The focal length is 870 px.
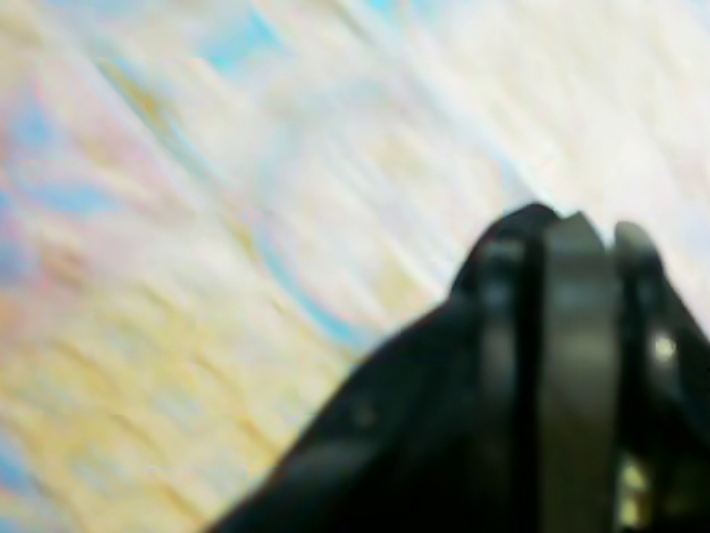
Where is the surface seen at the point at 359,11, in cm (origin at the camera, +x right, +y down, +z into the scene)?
(0.5, -9.7, 35.0)

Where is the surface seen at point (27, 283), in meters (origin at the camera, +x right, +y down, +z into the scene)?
(-0.104, 0.007, 0.322)

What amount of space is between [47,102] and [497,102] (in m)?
0.16

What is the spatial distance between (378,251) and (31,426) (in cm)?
12.0

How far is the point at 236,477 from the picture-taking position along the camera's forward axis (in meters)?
0.28

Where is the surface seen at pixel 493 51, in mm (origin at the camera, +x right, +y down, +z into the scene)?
(53, -81, 331)

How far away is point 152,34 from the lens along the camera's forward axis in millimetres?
362

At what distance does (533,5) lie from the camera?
338 millimetres

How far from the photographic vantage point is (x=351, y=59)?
34.0 cm

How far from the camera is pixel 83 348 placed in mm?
307

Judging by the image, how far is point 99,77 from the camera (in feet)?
1.17

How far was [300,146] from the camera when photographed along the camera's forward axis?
1.074ft

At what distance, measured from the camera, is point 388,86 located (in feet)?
1.09

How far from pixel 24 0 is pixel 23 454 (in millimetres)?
183

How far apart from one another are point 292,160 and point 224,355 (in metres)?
0.07

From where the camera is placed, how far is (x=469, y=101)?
1.061ft
